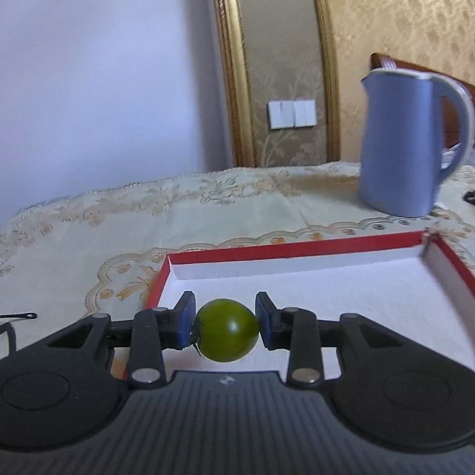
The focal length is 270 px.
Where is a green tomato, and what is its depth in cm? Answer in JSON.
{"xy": [225, 327], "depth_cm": 12.2}
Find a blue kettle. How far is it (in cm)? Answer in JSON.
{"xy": [401, 174], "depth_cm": 34.7}
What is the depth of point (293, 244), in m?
0.279
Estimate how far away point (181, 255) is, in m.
0.290
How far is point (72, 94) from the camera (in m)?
0.697
